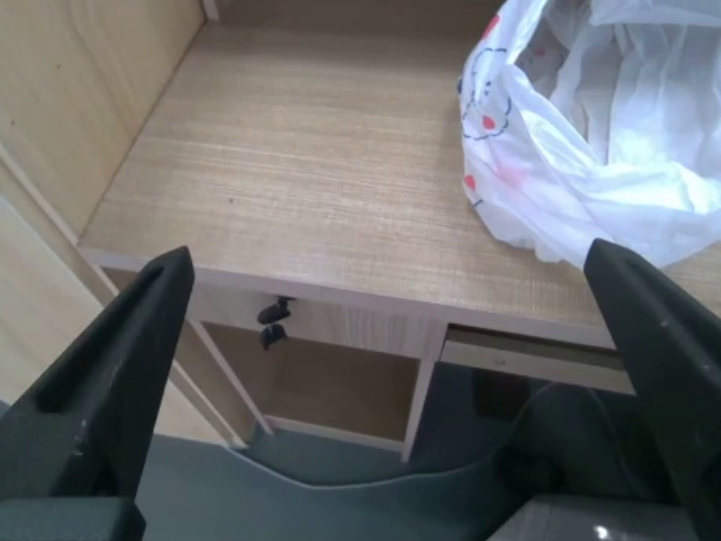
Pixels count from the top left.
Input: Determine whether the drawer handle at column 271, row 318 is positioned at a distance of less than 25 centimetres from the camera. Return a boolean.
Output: false
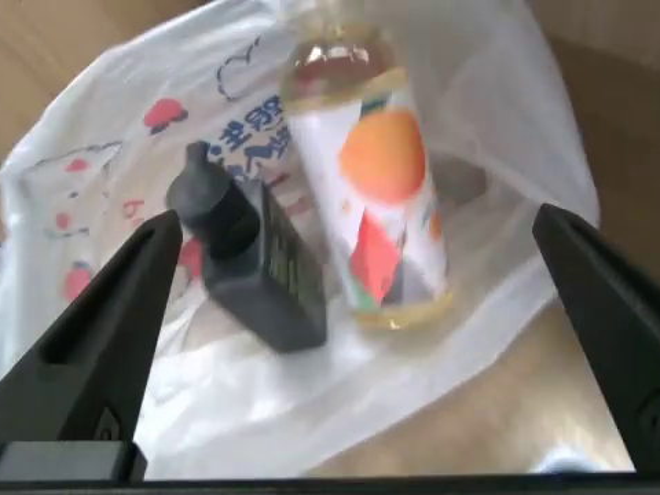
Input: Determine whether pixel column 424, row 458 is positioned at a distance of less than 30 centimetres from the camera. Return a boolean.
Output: true
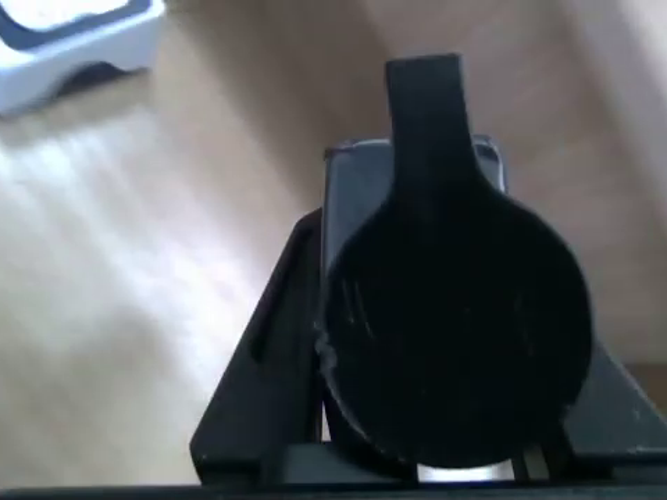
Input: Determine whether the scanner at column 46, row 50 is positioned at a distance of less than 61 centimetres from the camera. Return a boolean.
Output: true
